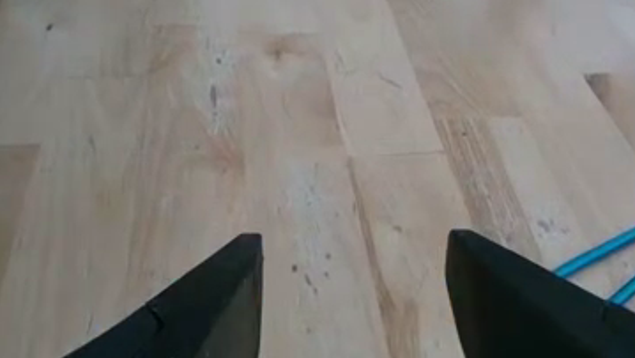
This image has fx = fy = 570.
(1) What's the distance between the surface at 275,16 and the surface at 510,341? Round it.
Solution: 28 centimetres
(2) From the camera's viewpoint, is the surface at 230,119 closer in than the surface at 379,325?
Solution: No
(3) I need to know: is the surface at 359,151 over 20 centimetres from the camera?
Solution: Yes
